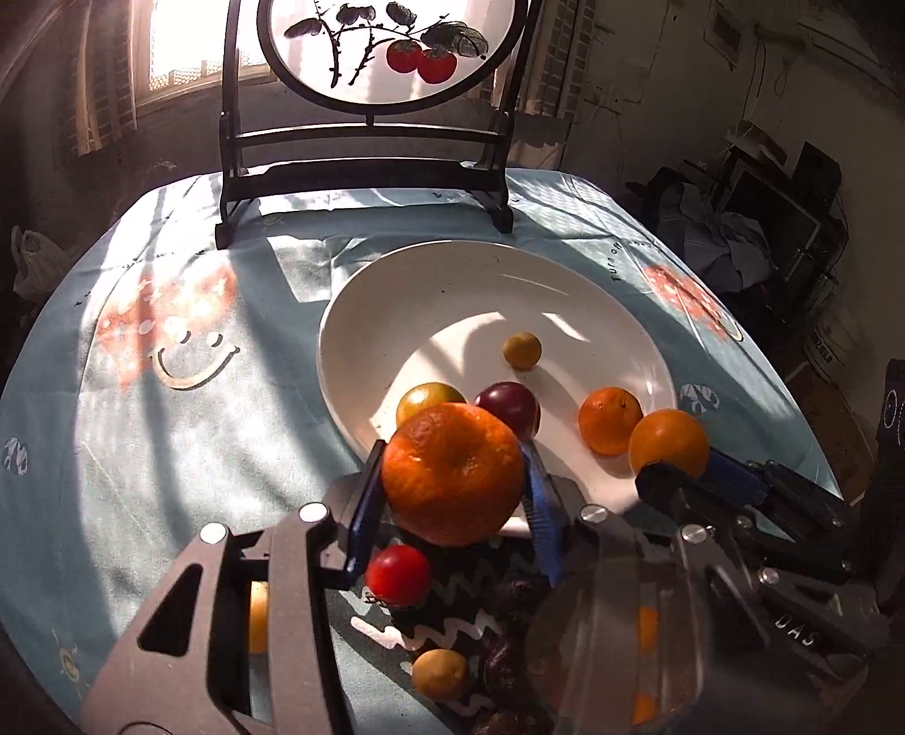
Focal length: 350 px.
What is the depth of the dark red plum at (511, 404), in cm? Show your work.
True size ~ 3.7 cm
Endpoints: (488, 386), (538, 425)
Apparent size = sqrt((538 - 488)**2 + (425 - 386)**2) = 63 px
Depth = focal length * true size / apparent size = 350 * 3.7 / 63 = 20.6 cm
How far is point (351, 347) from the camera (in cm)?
22.1
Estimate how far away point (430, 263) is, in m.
0.296
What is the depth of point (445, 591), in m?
0.150
